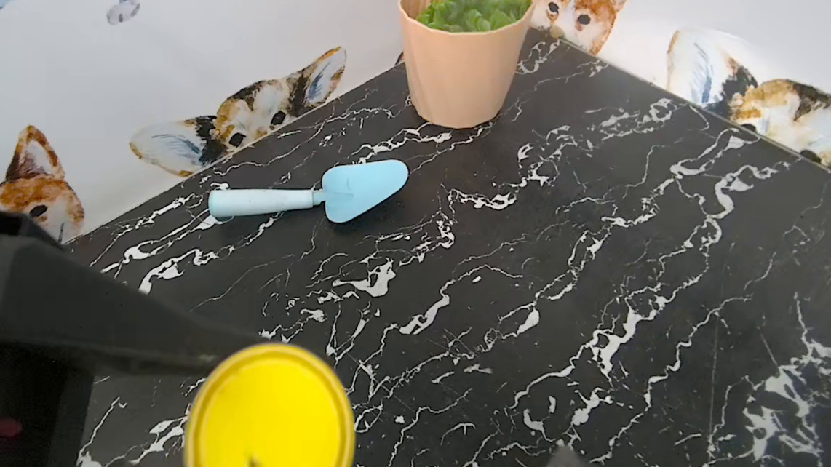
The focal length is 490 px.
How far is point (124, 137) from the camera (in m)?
0.53
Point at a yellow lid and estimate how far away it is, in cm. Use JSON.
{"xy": [271, 439], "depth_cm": 9.5}
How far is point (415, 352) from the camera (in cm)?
39.2
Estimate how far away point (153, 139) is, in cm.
55.1
